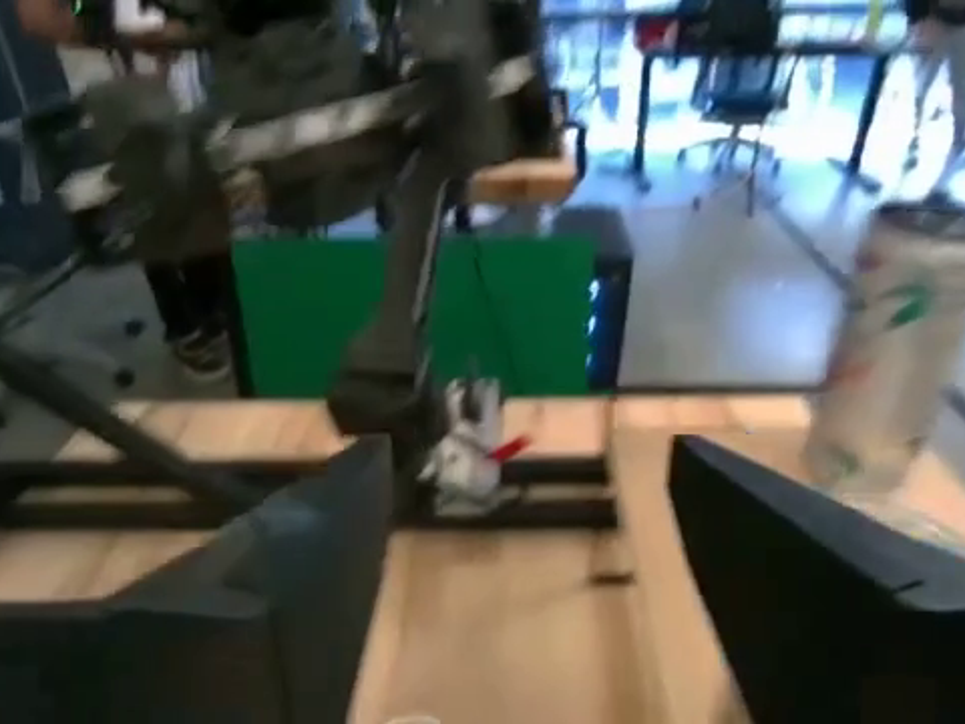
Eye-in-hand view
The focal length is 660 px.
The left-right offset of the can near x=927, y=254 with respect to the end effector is 185mm right.
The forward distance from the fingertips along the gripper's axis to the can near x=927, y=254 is 189mm.
